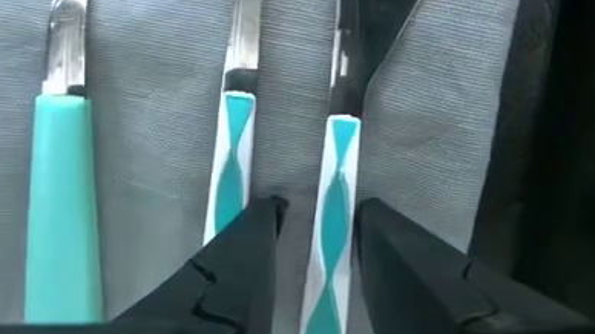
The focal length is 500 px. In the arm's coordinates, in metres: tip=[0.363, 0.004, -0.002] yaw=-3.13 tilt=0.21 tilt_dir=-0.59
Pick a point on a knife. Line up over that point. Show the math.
Knife: at (347, 97)
Going straight down, the gripper lands at: (329, 228)
Offset right in the image ≈ 0.002 m
Offset up in the image ≈ 0.029 m
Image right, in the arm's axes = (cos(yaw), sin(yaw)) = (cos(-3.13), sin(-3.13)) = (-1.000, -0.012)
Image up, in the arm's axes = (-sin(yaw), cos(yaw)) = (0.012, -1.000)
Move = offset right × image right + offset up × image up = 0.002 × (-1.000, -0.012) + 0.029 × (0.012, -1.000) = (-0.002, -0.029) m
Target = tip + move = (0.363, 0.004) + (-0.002, -0.029) = (0.361, -0.025) m
Length of the move = √((-0.002)² + (-0.029)²) = 0.029 m
Lined up before the move (within 0.02 m)? 0.029 ≥ 0.02, so no
